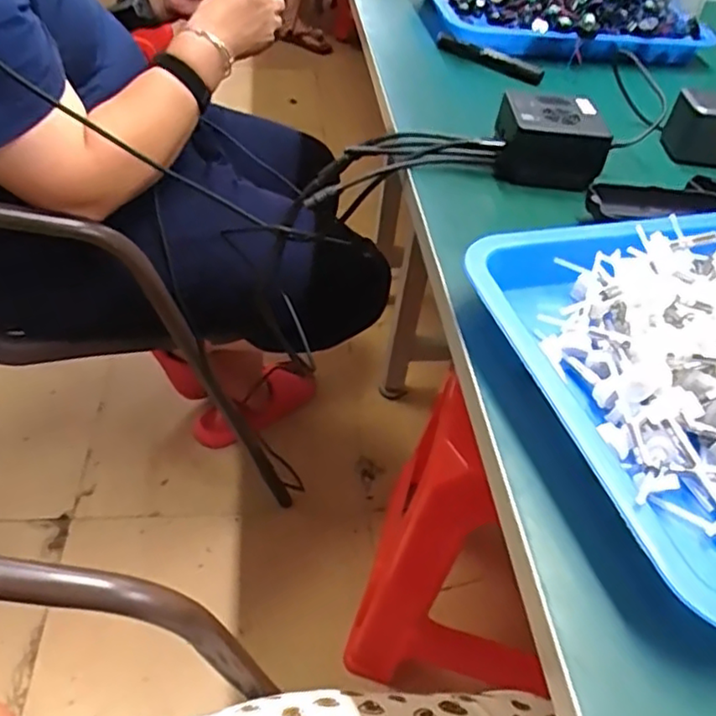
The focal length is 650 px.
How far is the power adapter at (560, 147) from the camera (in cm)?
53.1
